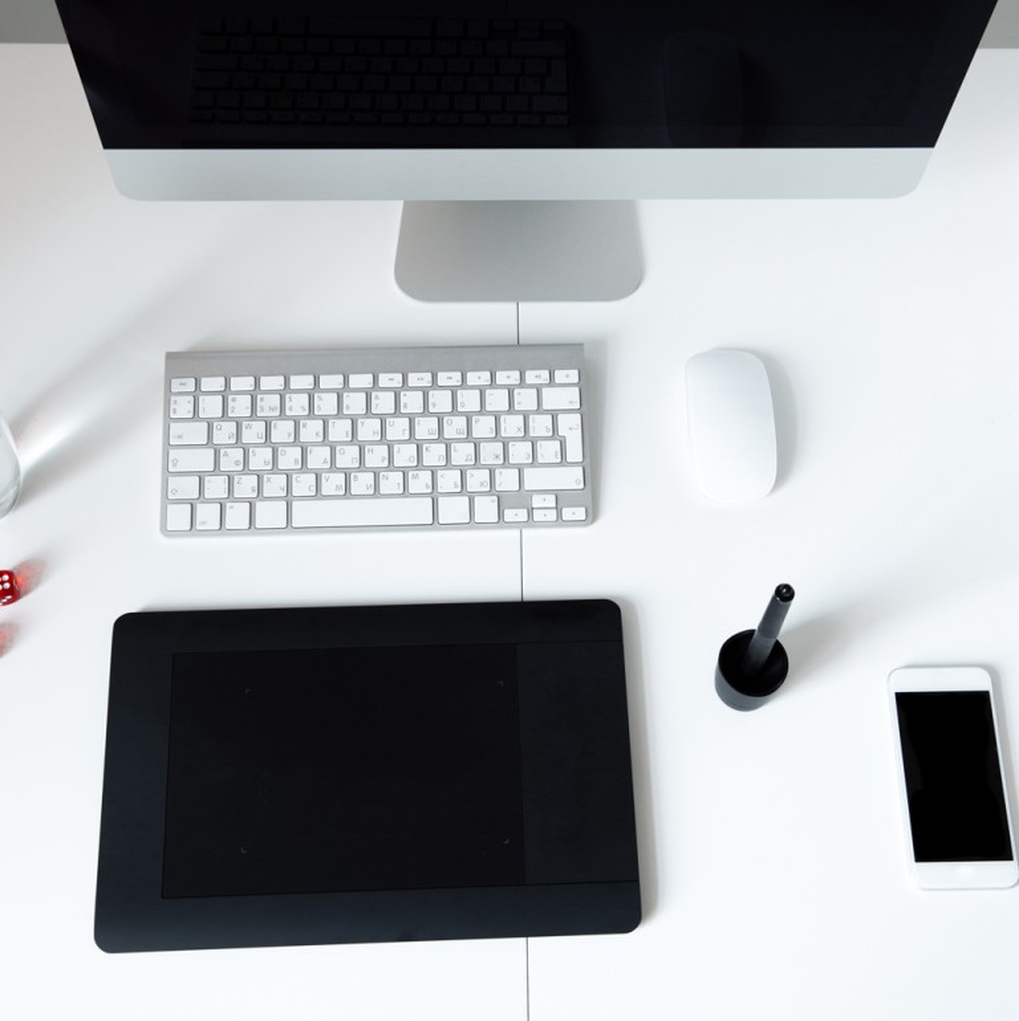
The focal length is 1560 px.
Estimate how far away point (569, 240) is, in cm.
109.2
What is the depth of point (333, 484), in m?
1.032
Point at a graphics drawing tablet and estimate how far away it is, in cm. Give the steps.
Position in the image: (366, 776)
Endpoints: (104, 792), (629, 760)
Apparent size = sqrt((629 - 104)^2 + (792 - 760)^2) = 526 px
True size ≈ 33.0 cm
Distance from the camera = focal length * true size / apparent size = 1560 * 33.0 / 526 = 97.9 cm
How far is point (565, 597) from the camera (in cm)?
102.6
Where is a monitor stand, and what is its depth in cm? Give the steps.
Position in the image: (520, 249)
Endpoints: (398, 249), (640, 249)
Apparent size = 640 - 398 = 242 px
True size ≈ 16.9 cm
Distance from the camera = focal length * true size / apparent size = 1560 * 16.9 / 242 = 108.9 cm
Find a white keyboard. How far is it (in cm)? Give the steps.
Position in the image: (373, 440)
Endpoints: (166, 444), (584, 432)
Apparent size = sqrt((584 - 166)^2 + (444 - 432)^2) = 418 px
True size ≈ 27.9 cm
Distance from the camera = focal length * true size / apparent size = 1560 * 27.9 / 418 = 104.1 cm
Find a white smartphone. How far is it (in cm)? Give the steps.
Position in the image: (951, 779)
Endpoints: (933, 667), (970, 887)
Apparent size = sqrt((970 - 933)^2 + (887 - 667)^2) = 223 px
True size ≈ 14.1 cm
Distance from the camera = focal length * true size / apparent size = 1560 * 14.1 / 223 = 98.6 cm
